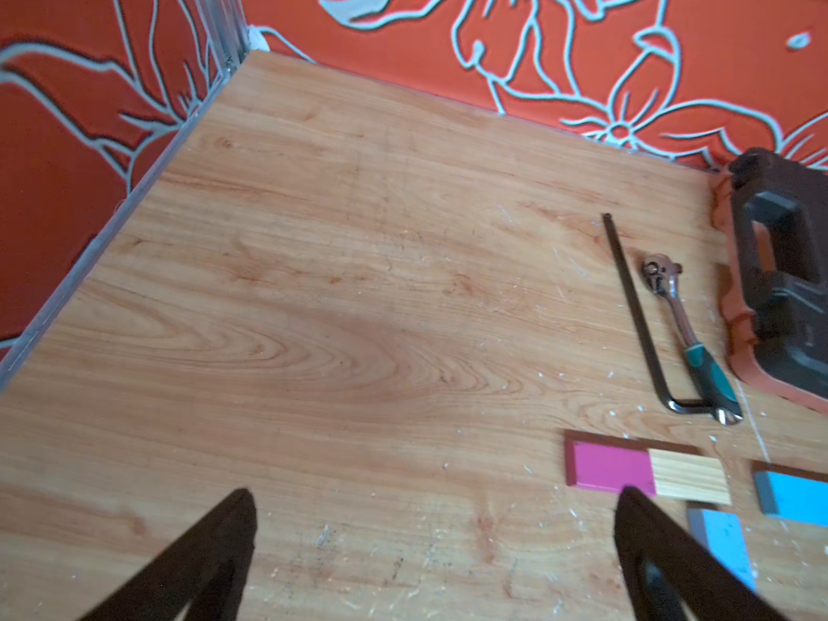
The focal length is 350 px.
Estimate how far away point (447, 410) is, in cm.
26.8
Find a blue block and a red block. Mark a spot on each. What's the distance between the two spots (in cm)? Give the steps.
Blue block: at (792, 499), depth ≈ 26.5 cm
Red block: at (603, 468), depth ≈ 25.1 cm
Difference in the image plane ≈ 15.2 cm
Depth difference = 26.5 - 25.1 = 1.4 cm
Straight-line distance = sqrt(difference in the image plane^2 + depth difference^2) = sqrt(15.2^2 + 1.4^2) = 15.3 cm
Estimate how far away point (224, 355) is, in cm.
25.9
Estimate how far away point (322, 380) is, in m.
0.26
